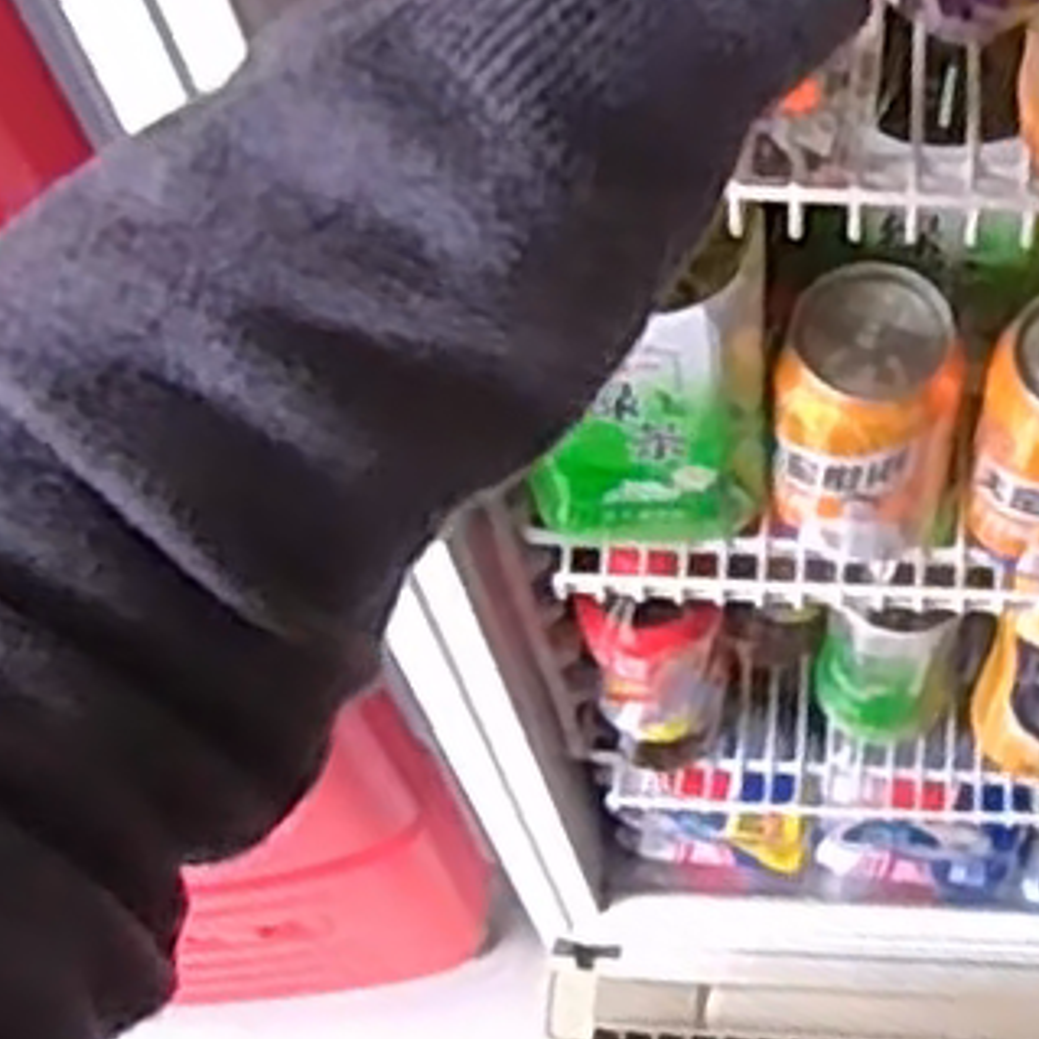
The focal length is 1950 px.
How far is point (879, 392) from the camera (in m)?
0.66
